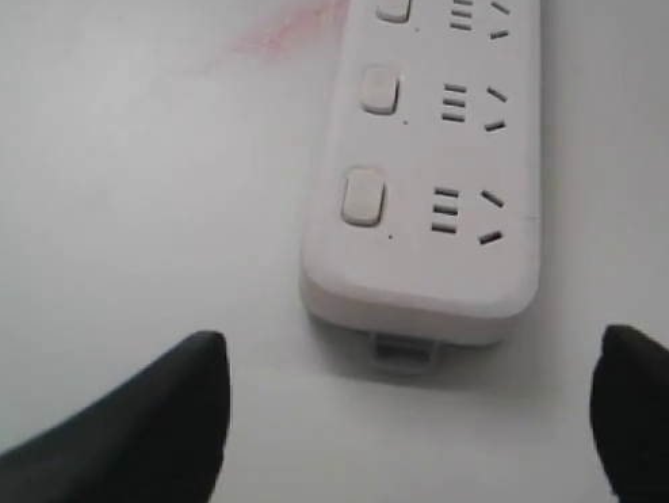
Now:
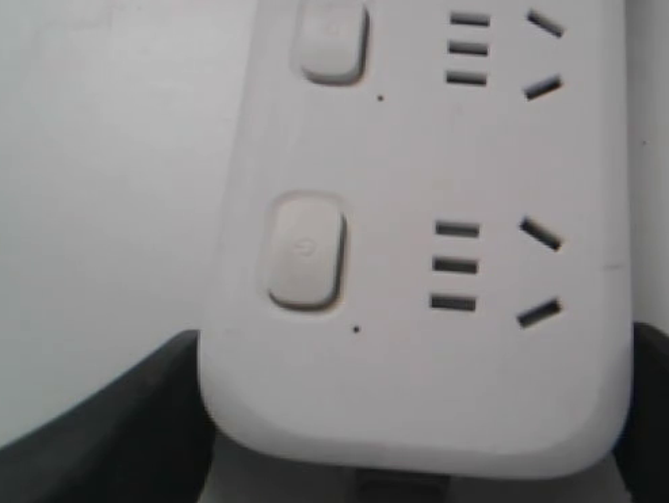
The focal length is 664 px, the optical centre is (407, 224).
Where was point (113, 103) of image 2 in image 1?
[203, 127]
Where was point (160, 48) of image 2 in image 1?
[234, 98]
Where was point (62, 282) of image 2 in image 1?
[168, 224]
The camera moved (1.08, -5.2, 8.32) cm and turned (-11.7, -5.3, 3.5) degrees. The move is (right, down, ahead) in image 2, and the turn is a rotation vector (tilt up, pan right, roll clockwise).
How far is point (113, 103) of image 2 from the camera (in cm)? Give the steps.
Match in image 1: (203, 127)
Lens distortion: small
Without the rotation = (203, 127) rotated by (11.7, 5.3, -3.5) degrees = (250, -2)
Shift in x = 250 − 113 = 137 px
Pixels from centre = 250 − 407 = -157 px
Depth = (focal length × move right − pixels from centre × move ahead) ÷ shift = (664 × 1.08 − (-157) × 8.32) ÷ 137 = (717.12 − (-1306.24)) ÷ 137 = 2023.36 ÷ 137 = 14.8 cm
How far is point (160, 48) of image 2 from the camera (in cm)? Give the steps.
Match in image 1: (234, 98)
Lens distortion: small
Without the rotation = (234, 98) rotated by (11.7, 5.3, -3.5) degrees = (278, -36)
Shift in x = 278 − 160 = 118 px
Pixels from centre = 278 − 407 = -129 px
Depth = (focal length × move right − pixels from centre × move ahead) ÷ shift = (664 × 1.08 − (-129) × 8.32) ÷ 118 = (717.12 − (-1073.28)) ÷ 118 = 1790.4 ÷ 118 = 15.2 cm
